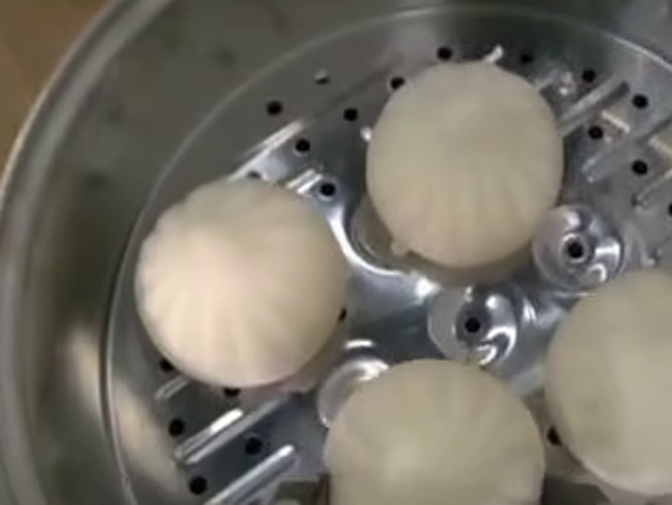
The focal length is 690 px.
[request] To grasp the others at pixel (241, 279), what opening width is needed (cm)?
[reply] 7 centimetres.
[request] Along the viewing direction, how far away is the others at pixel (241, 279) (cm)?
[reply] 23 centimetres.
